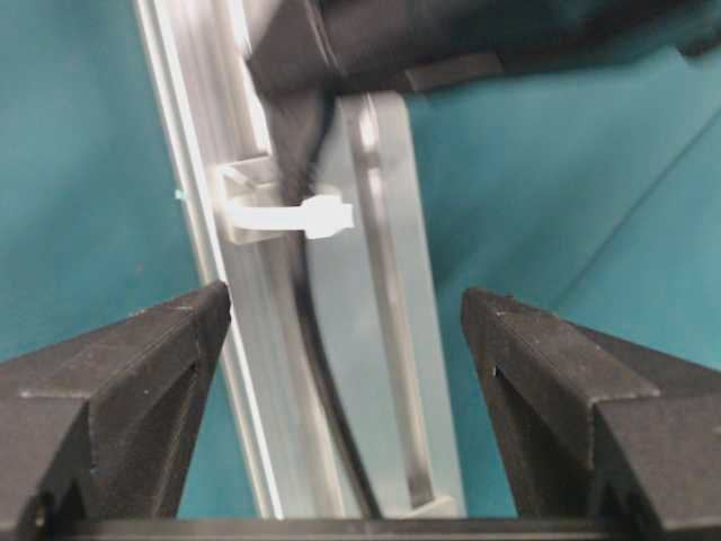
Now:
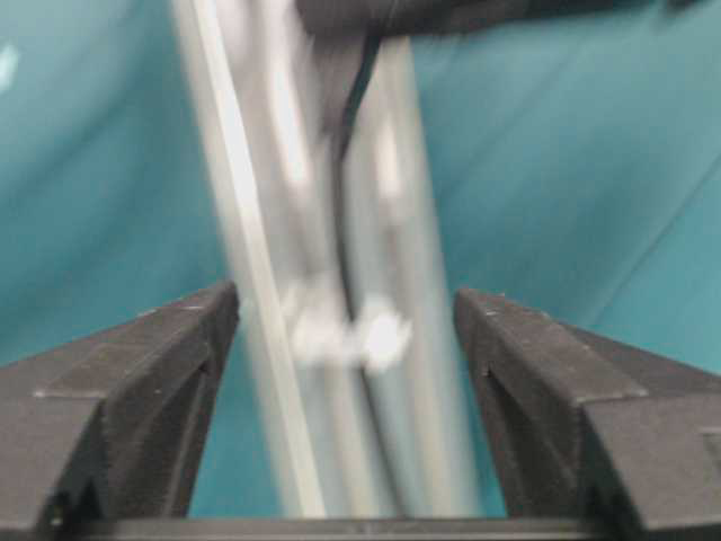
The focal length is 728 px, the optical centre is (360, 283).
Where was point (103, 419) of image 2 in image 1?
on the gripper
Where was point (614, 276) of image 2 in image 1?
[661, 168]
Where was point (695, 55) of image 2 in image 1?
out of view
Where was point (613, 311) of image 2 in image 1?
[657, 209]
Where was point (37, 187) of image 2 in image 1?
out of view
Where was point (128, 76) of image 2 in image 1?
out of view
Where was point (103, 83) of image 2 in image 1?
out of view
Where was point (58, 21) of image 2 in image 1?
out of view
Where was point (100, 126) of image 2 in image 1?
out of view
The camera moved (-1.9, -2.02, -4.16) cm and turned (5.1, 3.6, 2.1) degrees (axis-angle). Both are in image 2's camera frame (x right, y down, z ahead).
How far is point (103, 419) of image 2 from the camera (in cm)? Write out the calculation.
Same point in image 1: it moves with the camera, so can't triangulate
Estimated depth ≈ 8.4 cm
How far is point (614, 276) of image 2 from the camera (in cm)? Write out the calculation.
Same point in image 1: (661, 168)
Lens distortion: small
With the camera's turn undone = (661, 168) rotated by (-5.1, -3.6, -2.1) degrees = (603, 226)
Shift in y = 226 - 276 = -50 px
Pixels from centre = 226 - 283 = -57 px
Depth = (focal length × move down - pixels from centre × move ahead) / shift = (728 × (-2.02) - (-57) × (-4.16)) / (-50) = (-1470.56 - 237.12) / (-50) = -1707.68 / (-50) = 34.2 cm
